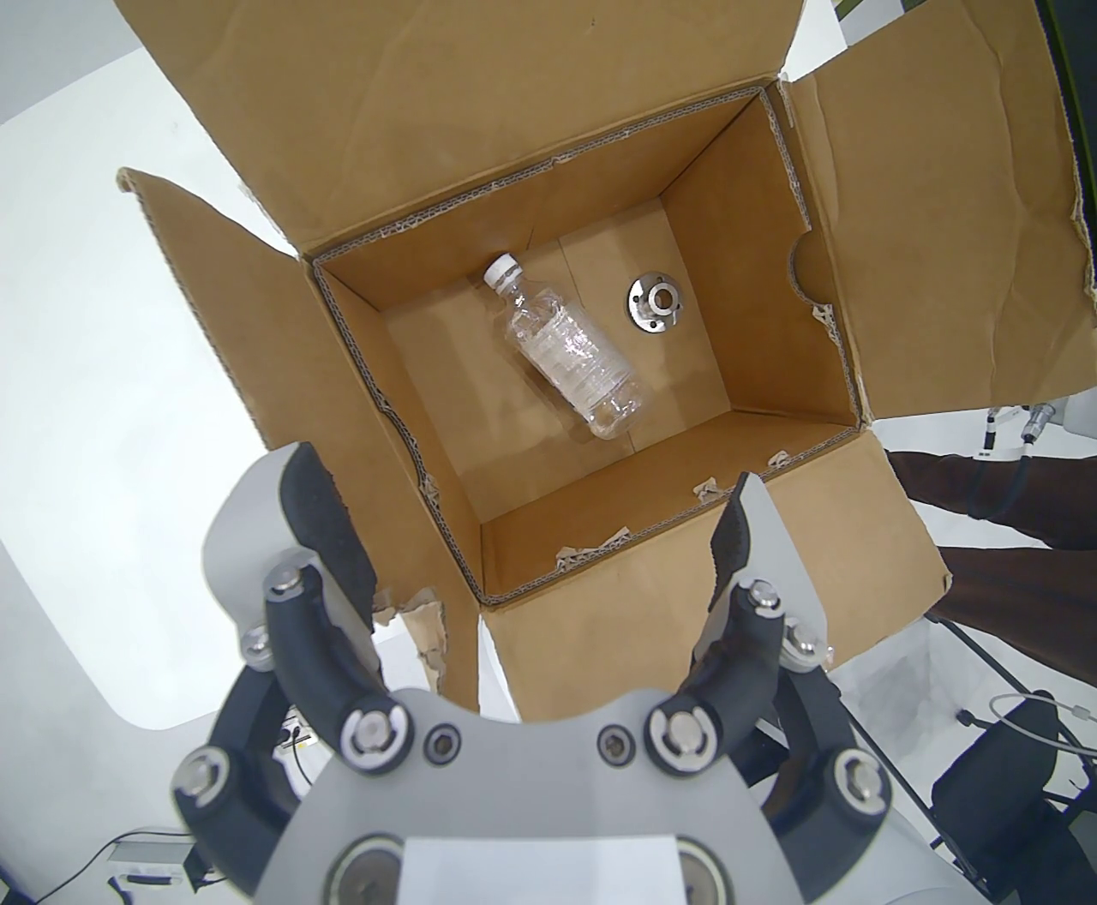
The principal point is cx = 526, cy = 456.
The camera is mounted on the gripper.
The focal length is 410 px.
How many centimeters is the bottle from the camera along each axis? The axes are x forward, y left, z up; give signed x, y, z. (35.3, -1.5, 11.0)
